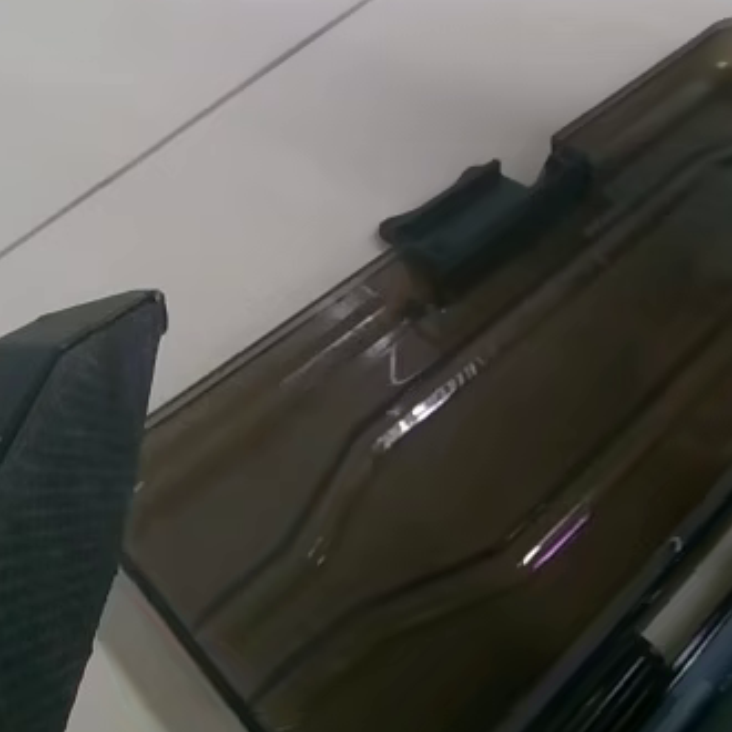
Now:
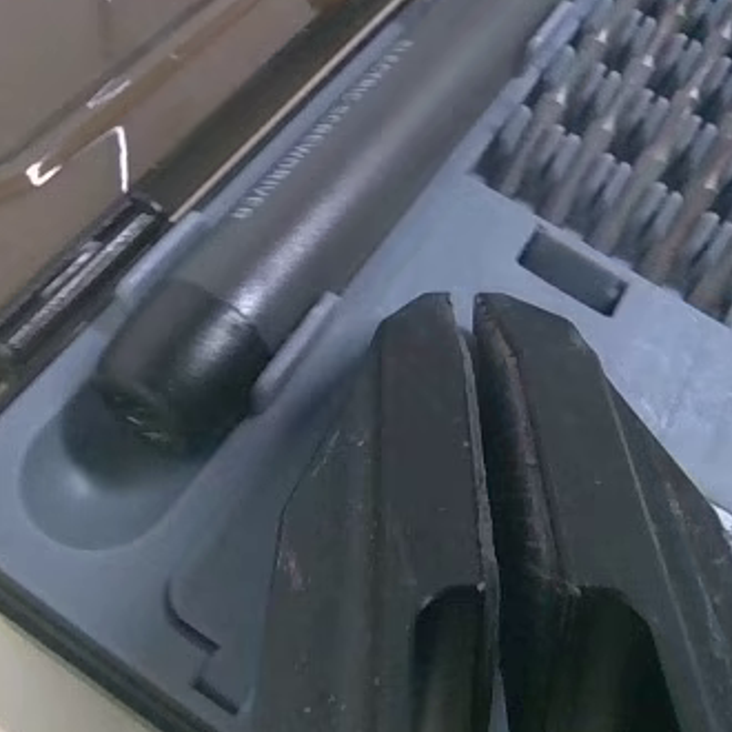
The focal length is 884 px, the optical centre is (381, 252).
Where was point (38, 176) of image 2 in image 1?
moved
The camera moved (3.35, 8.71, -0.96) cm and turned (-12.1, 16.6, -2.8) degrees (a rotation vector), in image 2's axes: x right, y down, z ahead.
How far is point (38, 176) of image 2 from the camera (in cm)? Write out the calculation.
Match in image 1: it moved, so can't triangulate
Estimated depth ≈ 12.3 cm
